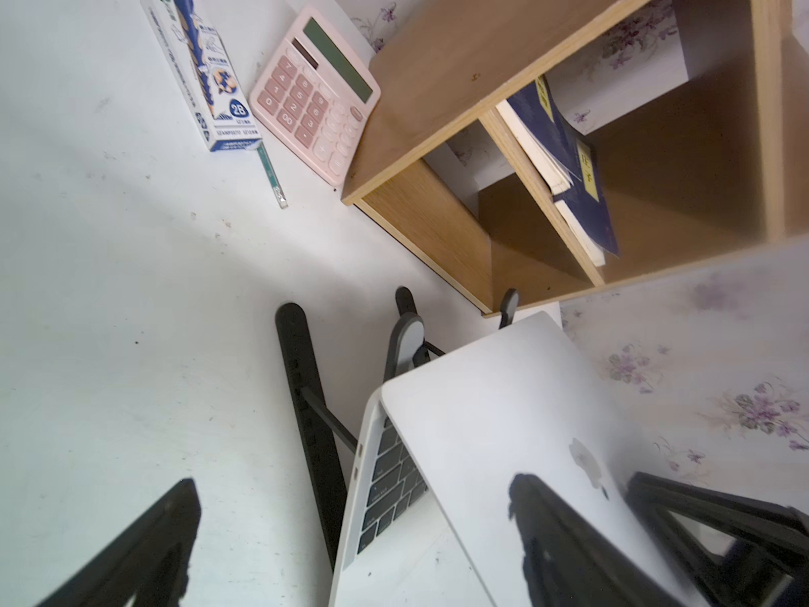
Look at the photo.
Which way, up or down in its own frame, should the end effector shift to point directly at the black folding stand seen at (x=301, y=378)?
down
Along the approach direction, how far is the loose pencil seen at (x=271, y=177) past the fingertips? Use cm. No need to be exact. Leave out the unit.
27
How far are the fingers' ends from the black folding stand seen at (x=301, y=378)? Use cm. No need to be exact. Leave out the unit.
20
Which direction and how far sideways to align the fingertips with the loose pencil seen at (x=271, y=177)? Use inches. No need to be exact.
3 to the left
